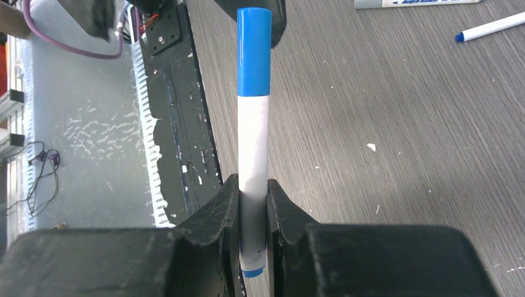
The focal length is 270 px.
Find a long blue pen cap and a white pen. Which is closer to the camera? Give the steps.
Long blue pen cap: pixel (254, 18), depth ≈ 9.1 cm
White pen: pixel (504, 24), depth ≈ 23.9 cm
Comparison: 9.1 < 23.9
Answer: long blue pen cap
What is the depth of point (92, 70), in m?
0.53
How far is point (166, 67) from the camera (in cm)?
43.9
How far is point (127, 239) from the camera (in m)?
0.03
